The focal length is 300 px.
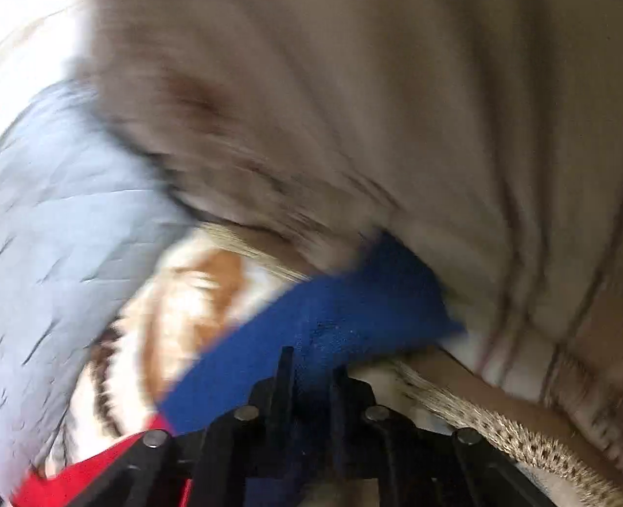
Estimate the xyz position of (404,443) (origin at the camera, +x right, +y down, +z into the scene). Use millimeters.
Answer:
(22, 44, 57)

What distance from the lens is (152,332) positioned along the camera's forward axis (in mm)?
201

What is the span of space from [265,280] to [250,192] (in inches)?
2.72

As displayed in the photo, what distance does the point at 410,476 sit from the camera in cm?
4.7

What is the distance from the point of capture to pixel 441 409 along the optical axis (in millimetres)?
116

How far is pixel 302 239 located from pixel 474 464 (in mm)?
170

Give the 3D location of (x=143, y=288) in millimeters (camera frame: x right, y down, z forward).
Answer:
(-161, 31, 254)

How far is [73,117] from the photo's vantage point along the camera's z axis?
24.0cm

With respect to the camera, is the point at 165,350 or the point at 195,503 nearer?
the point at 195,503

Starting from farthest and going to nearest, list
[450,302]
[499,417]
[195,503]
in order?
[450,302] → [499,417] → [195,503]

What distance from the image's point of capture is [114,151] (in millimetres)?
250

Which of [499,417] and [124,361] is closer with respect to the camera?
[499,417]

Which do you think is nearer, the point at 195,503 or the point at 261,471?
the point at 195,503

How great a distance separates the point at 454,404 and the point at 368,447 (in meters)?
0.076

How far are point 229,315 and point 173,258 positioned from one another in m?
0.098

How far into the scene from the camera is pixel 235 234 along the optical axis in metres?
0.240

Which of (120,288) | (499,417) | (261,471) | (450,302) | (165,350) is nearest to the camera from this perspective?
(261,471)

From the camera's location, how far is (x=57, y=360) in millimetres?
211

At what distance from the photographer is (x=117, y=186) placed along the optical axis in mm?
248

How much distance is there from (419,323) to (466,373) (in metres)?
0.034

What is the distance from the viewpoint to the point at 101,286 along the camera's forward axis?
0.239m

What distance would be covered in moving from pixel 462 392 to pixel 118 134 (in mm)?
363

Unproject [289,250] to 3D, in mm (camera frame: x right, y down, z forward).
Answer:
(-15, -2, 208)
